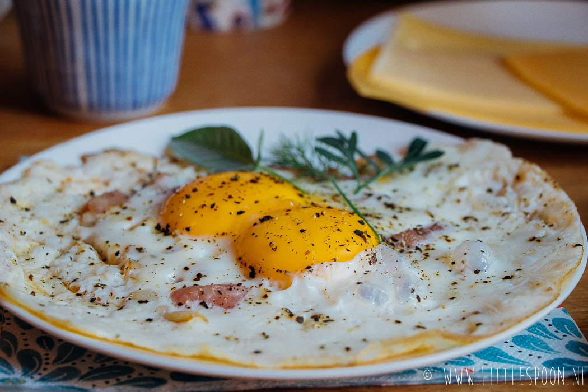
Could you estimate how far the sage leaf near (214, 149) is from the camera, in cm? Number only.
31.6
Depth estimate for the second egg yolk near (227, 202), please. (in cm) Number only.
27.3
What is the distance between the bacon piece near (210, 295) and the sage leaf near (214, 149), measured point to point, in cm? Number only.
8.4
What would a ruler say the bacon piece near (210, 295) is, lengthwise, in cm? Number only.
2.1
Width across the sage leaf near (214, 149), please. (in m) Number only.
0.016
